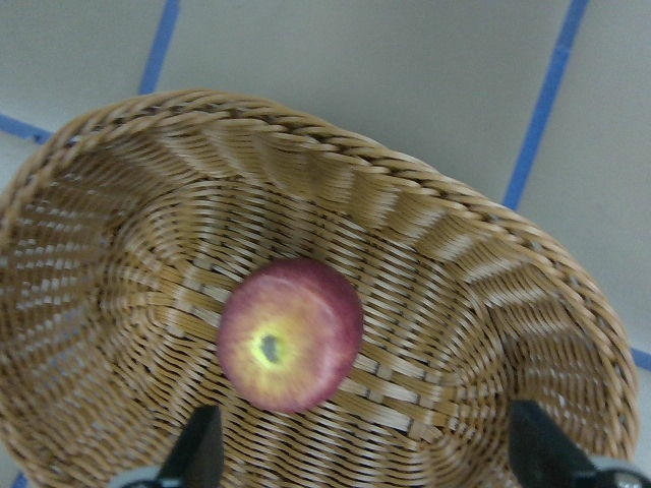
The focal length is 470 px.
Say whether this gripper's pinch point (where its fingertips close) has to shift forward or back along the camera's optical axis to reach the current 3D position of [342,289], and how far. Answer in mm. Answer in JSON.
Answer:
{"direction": "forward", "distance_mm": 79}

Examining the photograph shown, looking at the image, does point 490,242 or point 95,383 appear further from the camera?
point 95,383

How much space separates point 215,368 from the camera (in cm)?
29.1

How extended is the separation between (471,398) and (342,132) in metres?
0.18

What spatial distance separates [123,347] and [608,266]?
1.015 feet

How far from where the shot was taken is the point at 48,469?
24.6cm

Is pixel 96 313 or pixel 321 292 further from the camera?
pixel 96 313

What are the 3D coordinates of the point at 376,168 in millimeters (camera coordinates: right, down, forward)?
(24, -37, 223)

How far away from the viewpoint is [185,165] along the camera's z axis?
26.9cm

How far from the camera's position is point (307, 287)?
0.23 meters

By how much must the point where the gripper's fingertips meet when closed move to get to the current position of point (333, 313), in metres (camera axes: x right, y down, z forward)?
(-0.009, -0.025, 0.065)

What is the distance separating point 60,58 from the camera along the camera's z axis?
298mm

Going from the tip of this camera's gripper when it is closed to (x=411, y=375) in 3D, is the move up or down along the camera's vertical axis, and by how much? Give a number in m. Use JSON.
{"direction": "down", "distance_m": 0.022}

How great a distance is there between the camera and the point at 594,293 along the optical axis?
22.5cm

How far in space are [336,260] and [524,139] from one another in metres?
0.14

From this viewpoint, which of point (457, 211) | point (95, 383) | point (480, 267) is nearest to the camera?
point (457, 211)

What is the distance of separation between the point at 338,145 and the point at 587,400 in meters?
0.18

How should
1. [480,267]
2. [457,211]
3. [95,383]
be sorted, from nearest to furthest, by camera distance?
[457,211] < [480,267] < [95,383]

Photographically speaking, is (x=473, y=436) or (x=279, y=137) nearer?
(x=279, y=137)

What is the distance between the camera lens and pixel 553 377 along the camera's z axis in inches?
10.32

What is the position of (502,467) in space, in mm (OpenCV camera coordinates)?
(105, 132, 280)

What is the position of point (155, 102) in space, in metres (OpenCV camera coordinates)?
(-0.082, -0.068, 0.225)

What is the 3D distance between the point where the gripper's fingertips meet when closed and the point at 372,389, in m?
0.13

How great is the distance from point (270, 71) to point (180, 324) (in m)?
0.17

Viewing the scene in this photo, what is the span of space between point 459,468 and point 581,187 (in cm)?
18.9

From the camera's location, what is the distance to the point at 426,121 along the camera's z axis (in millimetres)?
294

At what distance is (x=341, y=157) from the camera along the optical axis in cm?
22.4
